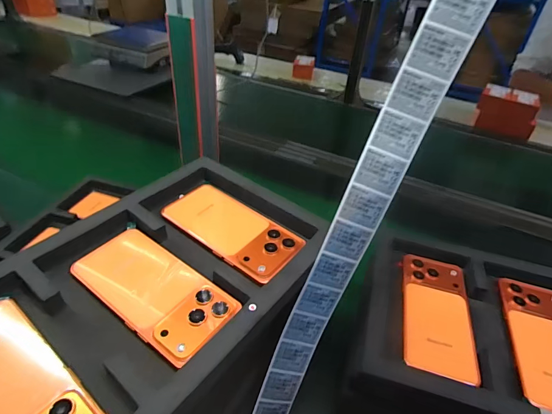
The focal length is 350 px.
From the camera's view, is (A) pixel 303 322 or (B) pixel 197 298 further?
(A) pixel 303 322

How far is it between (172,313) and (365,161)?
225 millimetres

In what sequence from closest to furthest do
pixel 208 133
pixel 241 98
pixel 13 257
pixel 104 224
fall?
pixel 13 257, pixel 104 224, pixel 208 133, pixel 241 98

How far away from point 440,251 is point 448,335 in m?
0.147

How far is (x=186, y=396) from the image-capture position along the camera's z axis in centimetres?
25.1

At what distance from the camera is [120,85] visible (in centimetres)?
168.6

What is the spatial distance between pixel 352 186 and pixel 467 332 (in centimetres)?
22.0

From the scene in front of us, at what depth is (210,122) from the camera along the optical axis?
518 millimetres

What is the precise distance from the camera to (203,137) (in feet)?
1.686

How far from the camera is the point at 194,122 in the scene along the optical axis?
1.635ft

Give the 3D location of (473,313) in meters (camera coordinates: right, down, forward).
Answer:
(0.233, 0.125, 0.415)

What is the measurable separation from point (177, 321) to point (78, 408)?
89 mm

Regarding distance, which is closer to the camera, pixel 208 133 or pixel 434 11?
pixel 434 11

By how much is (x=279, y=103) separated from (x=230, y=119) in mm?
230

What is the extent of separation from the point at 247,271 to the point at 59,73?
1519mm

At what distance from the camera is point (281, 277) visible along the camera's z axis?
33.4 cm

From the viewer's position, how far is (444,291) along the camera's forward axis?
43.5cm

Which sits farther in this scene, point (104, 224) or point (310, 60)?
point (310, 60)

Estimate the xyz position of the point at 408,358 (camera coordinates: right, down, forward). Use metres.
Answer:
(0.138, 0.157, 0.365)

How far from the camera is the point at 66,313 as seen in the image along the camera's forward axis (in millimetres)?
312

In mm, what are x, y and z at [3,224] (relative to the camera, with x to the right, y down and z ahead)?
(-483, 32, 622)

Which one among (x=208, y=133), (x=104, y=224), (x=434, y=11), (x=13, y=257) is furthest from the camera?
(x=208, y=133)

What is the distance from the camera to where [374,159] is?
1.088 feet
